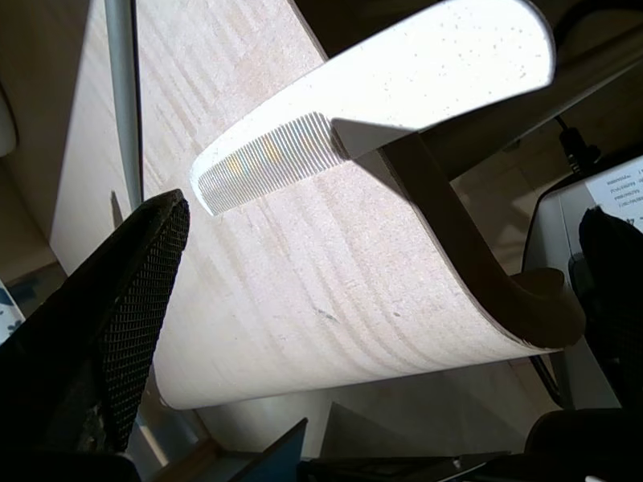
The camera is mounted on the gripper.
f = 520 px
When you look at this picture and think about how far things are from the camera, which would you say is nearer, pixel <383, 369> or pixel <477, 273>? pixel <477, 273>
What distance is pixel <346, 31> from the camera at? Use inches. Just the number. 6.6
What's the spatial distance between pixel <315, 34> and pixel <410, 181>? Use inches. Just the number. 2.1
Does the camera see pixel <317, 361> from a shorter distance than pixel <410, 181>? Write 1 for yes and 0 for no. 0
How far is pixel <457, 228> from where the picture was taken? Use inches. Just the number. 6.5
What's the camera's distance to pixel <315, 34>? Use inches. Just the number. 6.4
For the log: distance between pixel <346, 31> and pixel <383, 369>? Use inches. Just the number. 5.2
